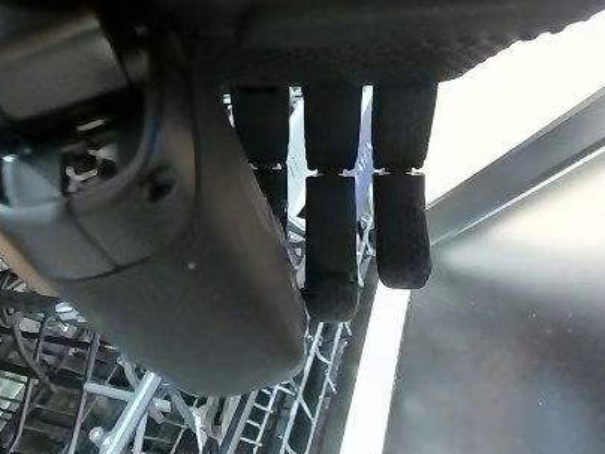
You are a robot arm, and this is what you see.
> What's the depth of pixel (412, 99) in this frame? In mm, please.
128 mm.
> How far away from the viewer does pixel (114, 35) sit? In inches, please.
1.7 in.
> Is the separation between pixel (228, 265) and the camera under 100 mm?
Yep.
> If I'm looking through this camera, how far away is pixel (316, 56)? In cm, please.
6.5 cm.
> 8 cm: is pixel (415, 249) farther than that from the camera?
Yep.
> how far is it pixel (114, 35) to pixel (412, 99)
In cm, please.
9.8 cm.
